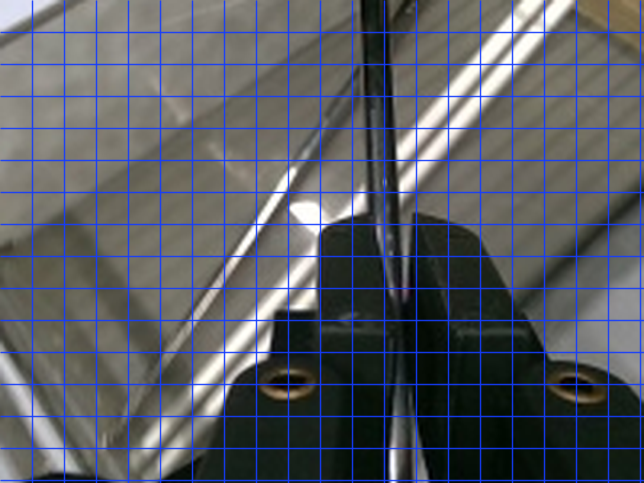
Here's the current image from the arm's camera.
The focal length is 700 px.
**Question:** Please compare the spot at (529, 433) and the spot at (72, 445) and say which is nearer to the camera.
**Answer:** the spot at (529, 433)

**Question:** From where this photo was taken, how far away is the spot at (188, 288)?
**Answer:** 0.237 metres

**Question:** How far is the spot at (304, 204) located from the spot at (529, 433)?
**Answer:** 0.187 metres

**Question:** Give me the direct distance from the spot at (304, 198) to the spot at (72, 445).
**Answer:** 0.110 metres

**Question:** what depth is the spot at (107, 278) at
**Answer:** 0.241 metres

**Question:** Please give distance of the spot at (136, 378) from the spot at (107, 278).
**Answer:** 0.038 metres

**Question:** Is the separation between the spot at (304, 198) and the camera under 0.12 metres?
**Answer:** nope

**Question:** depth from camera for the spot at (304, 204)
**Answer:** 0.249 metres

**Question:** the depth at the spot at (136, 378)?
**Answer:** 0.224 metres

